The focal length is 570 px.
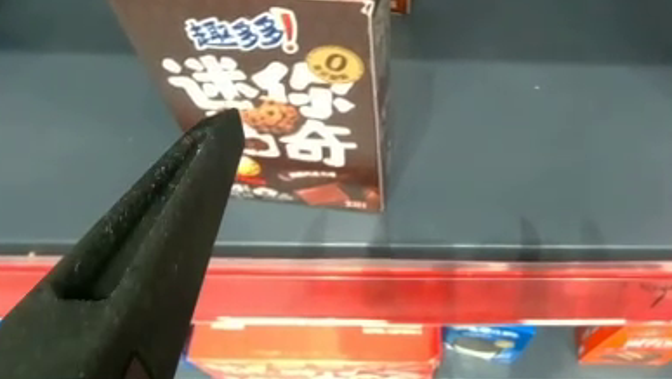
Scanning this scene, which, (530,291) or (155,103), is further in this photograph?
(155,103)

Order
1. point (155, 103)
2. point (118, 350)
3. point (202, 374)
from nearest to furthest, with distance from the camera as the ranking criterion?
point (118, 350)
point (155, 103)
point (202, 374)

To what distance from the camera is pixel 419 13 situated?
1.248ft

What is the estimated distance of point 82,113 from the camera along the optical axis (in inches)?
14.17

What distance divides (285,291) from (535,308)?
135 millimetres

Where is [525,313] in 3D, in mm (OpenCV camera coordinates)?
(104, 69, 302)

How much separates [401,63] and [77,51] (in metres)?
0.21

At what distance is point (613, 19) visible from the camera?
1.184ft

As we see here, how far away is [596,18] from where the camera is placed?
36.3cm

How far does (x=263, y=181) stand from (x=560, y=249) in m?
0.16

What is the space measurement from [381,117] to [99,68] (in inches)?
8.70

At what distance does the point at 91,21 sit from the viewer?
0.40 meters

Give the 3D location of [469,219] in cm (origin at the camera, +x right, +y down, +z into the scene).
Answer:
(7.3, 1.7, 30.1)

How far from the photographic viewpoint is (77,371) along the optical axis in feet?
0.24

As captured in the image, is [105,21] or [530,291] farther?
[105,21]

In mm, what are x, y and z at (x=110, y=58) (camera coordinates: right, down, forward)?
(-141, -84, 379)

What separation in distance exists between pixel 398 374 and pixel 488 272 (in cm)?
32.3

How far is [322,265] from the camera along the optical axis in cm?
29.9

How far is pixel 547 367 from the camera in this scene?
26.06 inches

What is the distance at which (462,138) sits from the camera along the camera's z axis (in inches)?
12.83

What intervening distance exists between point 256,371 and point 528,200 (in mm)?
381

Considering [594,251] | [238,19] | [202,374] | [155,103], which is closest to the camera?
[238,19]

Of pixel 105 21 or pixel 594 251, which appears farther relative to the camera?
pixel 105 21
